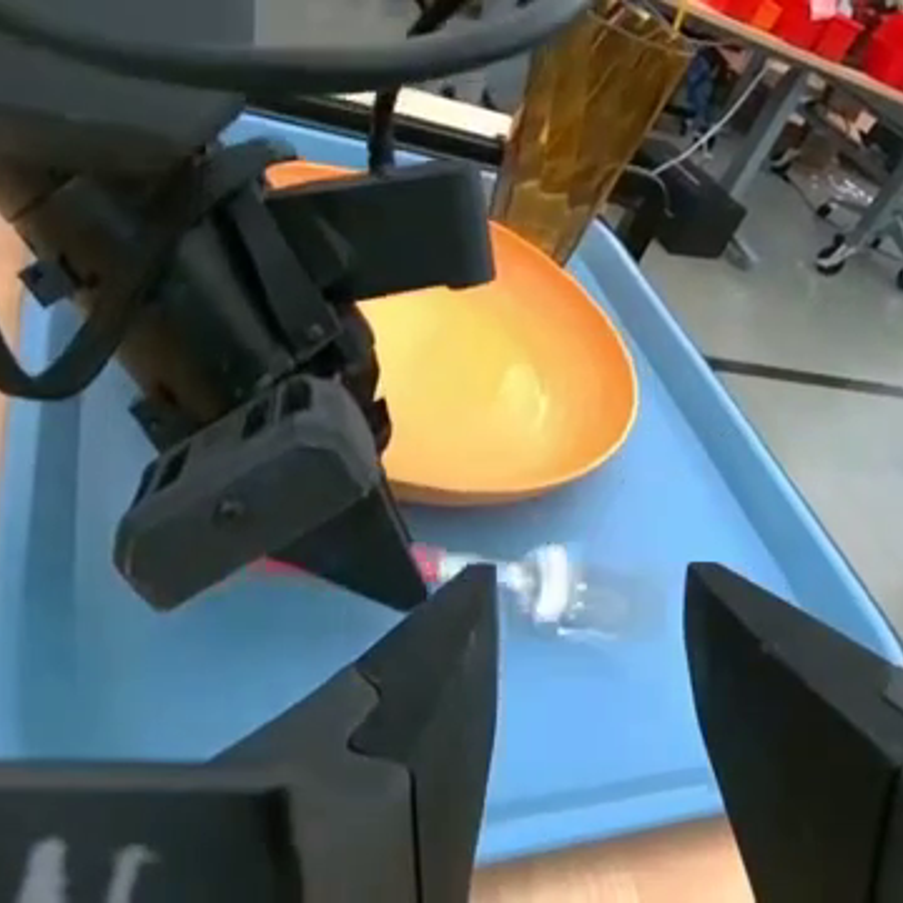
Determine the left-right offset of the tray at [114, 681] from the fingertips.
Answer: 129 millimeters to the left
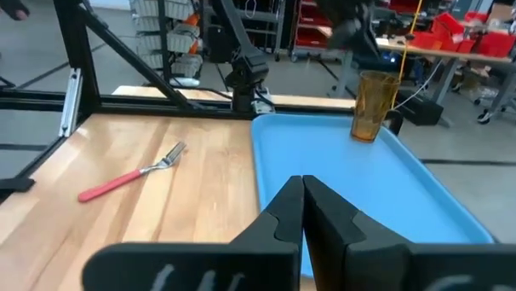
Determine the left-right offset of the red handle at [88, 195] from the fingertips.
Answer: 295 millimeters to the left
